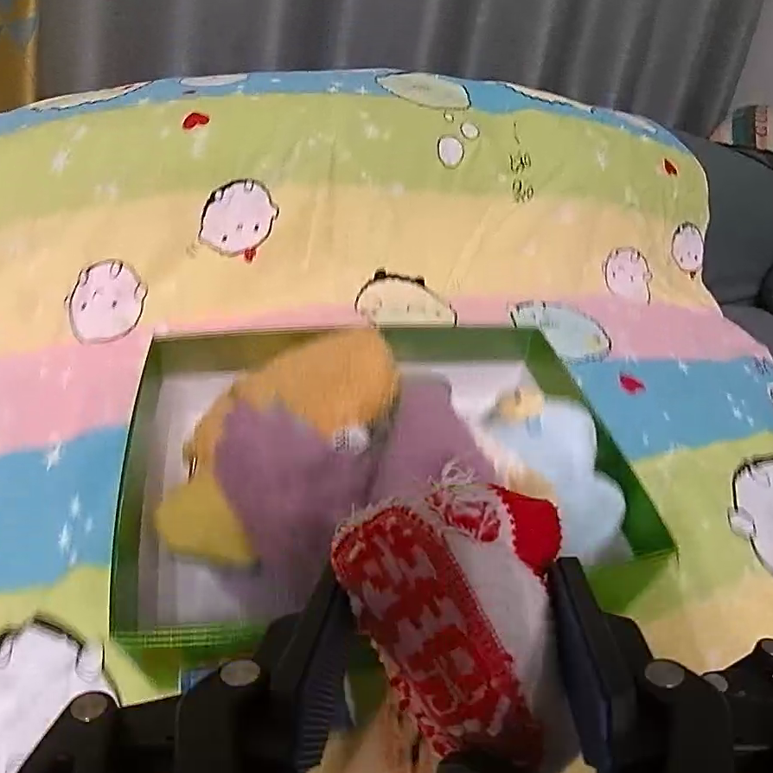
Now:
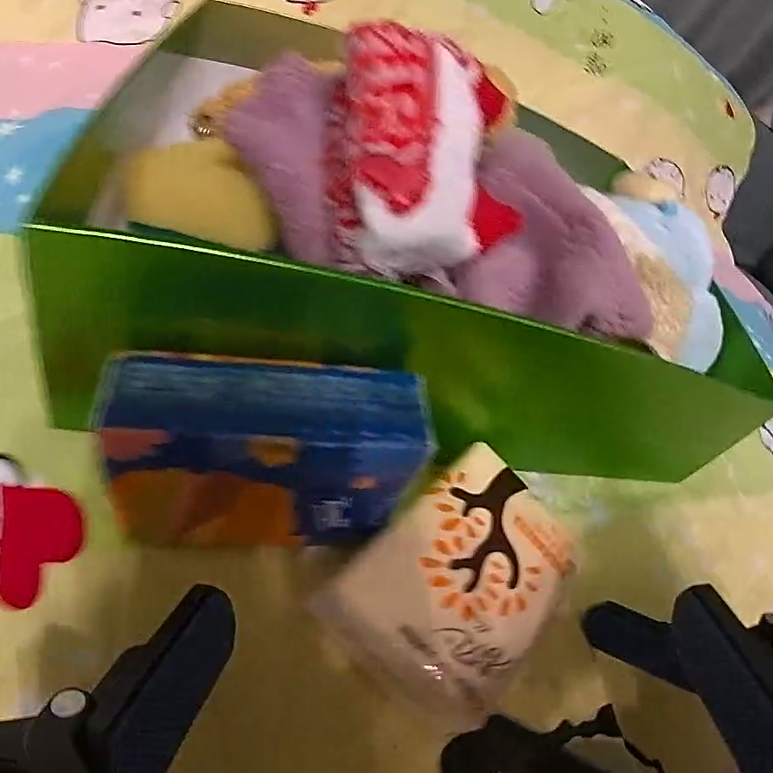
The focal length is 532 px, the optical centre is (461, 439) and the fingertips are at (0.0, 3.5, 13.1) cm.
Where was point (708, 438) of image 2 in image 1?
[626, 589]
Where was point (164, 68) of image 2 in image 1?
[149, 402]
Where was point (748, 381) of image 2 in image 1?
[649, 538]
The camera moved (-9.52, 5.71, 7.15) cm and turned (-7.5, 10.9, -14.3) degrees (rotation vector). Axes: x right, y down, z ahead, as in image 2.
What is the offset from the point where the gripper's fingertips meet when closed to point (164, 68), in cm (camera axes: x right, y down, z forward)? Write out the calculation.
In image 1: (149, 402)
Lens distortion: too large to triangulate
Estimated depth: about 14.3 cm
Right of the camera: about -11.4 cm
Down from the camera: about -14.3 cm
Offset = (right, down, depth) - fingertips = (-11.4, -14.3, 14.3) - (0.0, 3.5, 13.1) = (-11.4, -17.8, 1.2) cm
Between the fingers? no
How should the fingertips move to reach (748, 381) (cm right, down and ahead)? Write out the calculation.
In image 1: (649, 538)
Lens distortion: too large to triangulate
Estimated depth: about 22.1 cm
Right of the camera: about 13.4 cm
Down from the camera: about -2.7 cm
Offset = (right, down, depth) - fingertips = (13.4, -2.7, 22.1) - (0.0, 3.5, 13.1) = (13.4, -6.2, 9.0) cm
Between the fingers? no
